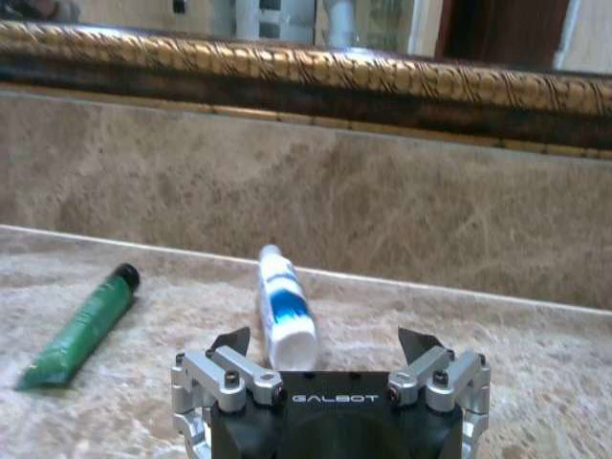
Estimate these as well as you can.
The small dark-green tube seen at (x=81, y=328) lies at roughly 22.8 cm from the camera.
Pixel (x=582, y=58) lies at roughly 56.9 cm from the camera.
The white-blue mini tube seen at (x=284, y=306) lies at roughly 23.3 cm from the camera.
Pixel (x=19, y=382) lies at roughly 20.8 cm from the camera.
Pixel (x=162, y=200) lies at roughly 35.9 cm from the camera.
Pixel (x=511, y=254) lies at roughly 33.9 cm from the camera.
